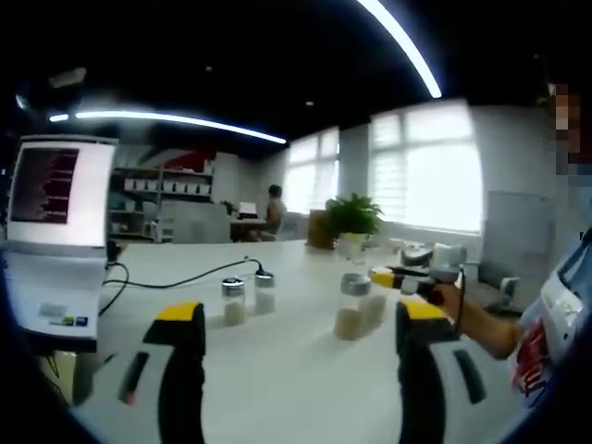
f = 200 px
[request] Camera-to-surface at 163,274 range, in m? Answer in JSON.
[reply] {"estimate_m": 0.50}
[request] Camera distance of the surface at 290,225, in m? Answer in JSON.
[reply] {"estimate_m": 2.98}
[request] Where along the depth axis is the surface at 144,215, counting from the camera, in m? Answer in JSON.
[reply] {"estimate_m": 2.63}
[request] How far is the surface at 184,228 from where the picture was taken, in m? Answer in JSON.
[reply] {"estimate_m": 1.34}
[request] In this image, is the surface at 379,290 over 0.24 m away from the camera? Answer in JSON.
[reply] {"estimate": true}
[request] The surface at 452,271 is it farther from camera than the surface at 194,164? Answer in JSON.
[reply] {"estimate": false}
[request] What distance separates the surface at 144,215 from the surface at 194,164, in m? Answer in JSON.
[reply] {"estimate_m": 2.34}
